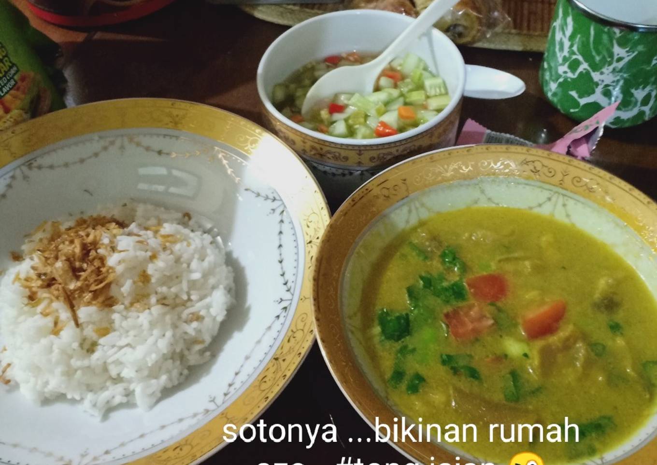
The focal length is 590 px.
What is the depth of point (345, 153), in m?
0.39
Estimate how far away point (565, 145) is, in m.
0.36
